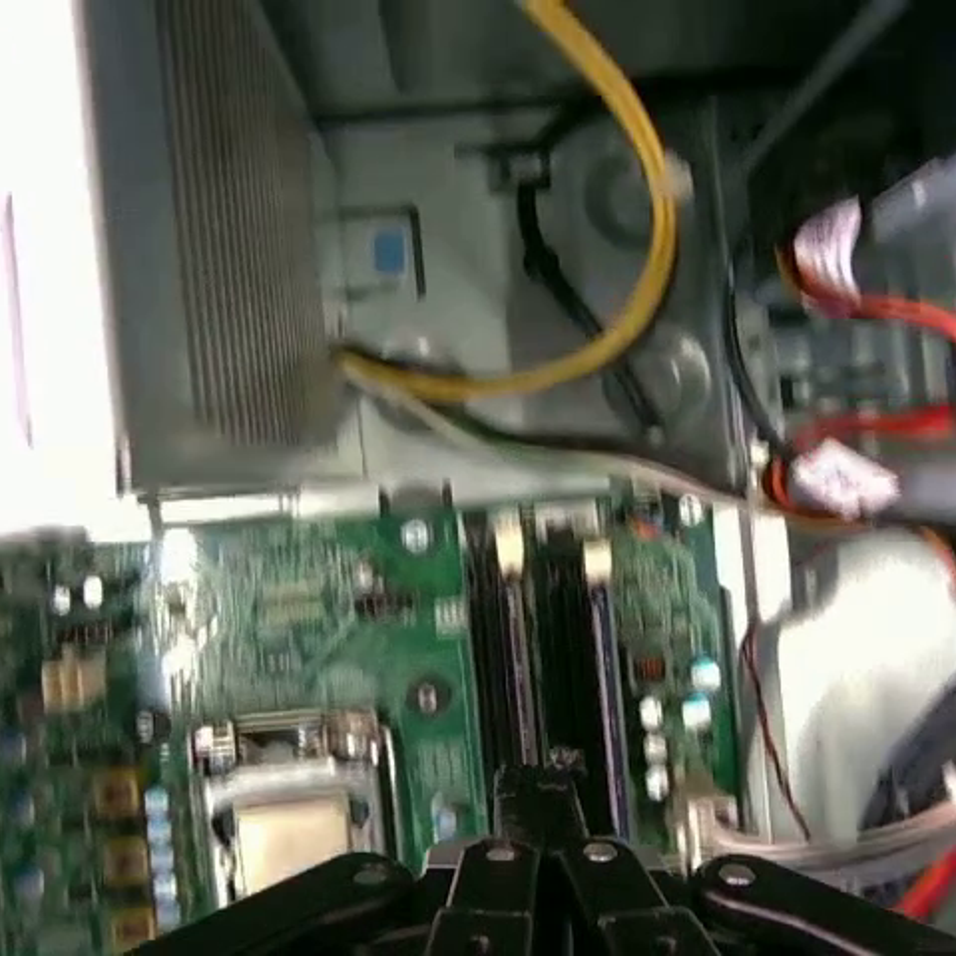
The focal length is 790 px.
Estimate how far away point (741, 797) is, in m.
0.216
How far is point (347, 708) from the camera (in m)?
0.209
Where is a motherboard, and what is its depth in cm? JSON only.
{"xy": [112, 737], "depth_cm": 20.9}
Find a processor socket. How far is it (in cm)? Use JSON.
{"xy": [297, 785], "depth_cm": 20.5}
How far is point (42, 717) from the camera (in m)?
0.207
